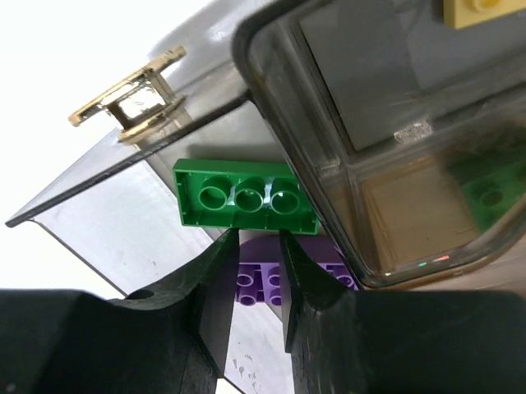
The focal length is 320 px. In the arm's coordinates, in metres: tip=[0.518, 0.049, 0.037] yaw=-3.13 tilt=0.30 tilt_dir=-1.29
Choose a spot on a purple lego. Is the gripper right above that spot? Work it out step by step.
Purple lego: pixel (260, 254)
Spot straight below the gripper: (257, 236)
Error right in the image: about 0.001 m
Error up in the image: about -0.010 m
Image right, in the arm's axes = (cos(yaw), sin(yaw)) = (cos(-3.13), sin(-3.13)) = (-1.000, -0.012)
Image up, in the arm's axes = (-sin(yaw), cos(yaw)) = (0.012, -1.000)
Move = error right * image right + error up * image up = 0.001 * (-1.000, -0.012) + (-0.010) * (0.012, -1.000) = (-0.001, 0.010) m
Goal = tip + move = (0.518, 0.049) + (-0.001, 0.010) = (0.517, 0.059) m
Distance to move = sqrt((-0.001)^2 + 0.010^2) = 0.010 m
Lined up (within 0.02 m)? 0.010 < 0.02, so yes
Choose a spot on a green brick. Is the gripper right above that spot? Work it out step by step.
Green brick: pixel (222, 193)
Spot straight below the gripper: (257, 236)
Error right in the image: about -0.014 m
Error up in the image: about 0.025 m
Image right, in the arm's axes = (cos(yaw), sin(yaw)) = (cos(-3.13), sin(-3.13)) = (-1.000, -0.012)
Image up, in the arm's axes = (-sin(yaw), cos(yaw)) = (0.012, -1.000)
Move = error right * image right + error up * image up = -0.014 * (-1.000, -0.012) + 0.025 * (0.012, -1.000) = (0.014, -0.025) m
Goal = tip + move = (0.518, 0.049) + (0.014, -0.025) = (0.532, 0.024) m
Distance to move = sqrt(0.014^2 + (-0.025)^2) = 0.029 m
Lined up (within 0.02 m)? 0.029 >= 0.02, so no
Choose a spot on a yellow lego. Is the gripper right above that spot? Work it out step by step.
Yellow lego: pixel (461, 12)
Spot straight below the gripper: (257, 236)
Error right in the image: about 0.067 m
Error up in the image: about 0.090 m
Image right, in the arm's axes = (cos(yaw), sin(yaw)) = (cos(-3.13), sin(-3.13)) = (-1.000, -0.012)
Image up, in the arm's axes = (-sin(yaw), cos(yaw)) = (0.012, -1.000)
Move = error right * image right + error up * image up = 0.067 * (-1.000, -0.012) + 0.090 * (0.012, -1.000) = (-0.066, -0.091) m
Goal = tip + move = (0.518, 0.049) + (-0.066, -0.091) = (0.452, -0.042) m
Distance to move = sqrt((-0.066)^2 + (-0.091)^2) = 0.112 m
Lined up (within 0.02 m)? 0.112 >= 0.02, so no
